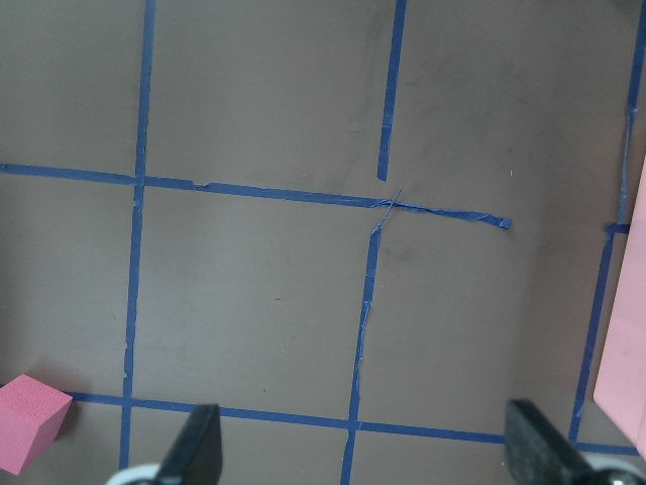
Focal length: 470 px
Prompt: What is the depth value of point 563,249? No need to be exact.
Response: 0.47 m.

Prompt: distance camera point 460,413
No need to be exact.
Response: 0.50 m.

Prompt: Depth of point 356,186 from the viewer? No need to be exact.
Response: 0.47 m.

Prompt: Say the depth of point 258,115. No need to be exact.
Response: 0.46 m.

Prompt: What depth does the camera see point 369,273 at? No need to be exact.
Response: 0.48 m.

